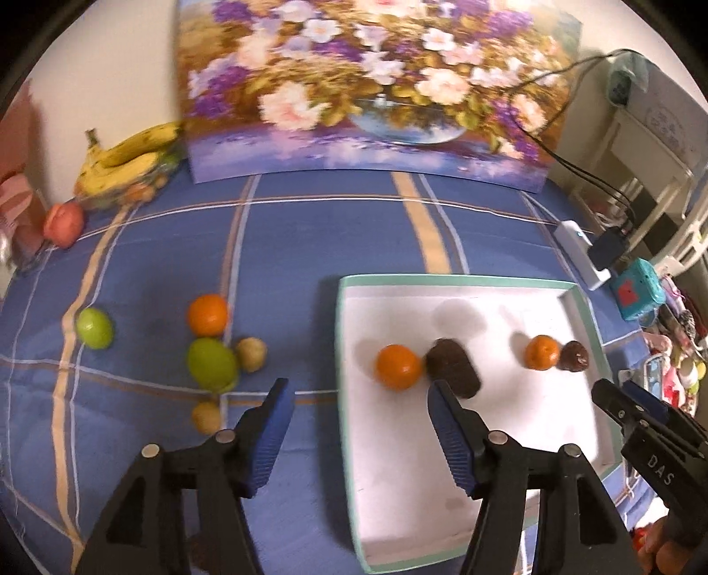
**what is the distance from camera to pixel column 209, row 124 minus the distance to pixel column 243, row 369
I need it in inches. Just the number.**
2.0

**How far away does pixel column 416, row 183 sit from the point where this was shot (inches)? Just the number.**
13.6

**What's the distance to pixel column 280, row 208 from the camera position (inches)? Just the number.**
11.5

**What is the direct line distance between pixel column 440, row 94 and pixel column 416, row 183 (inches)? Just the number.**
5.5

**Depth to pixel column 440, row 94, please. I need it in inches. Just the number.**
10.5

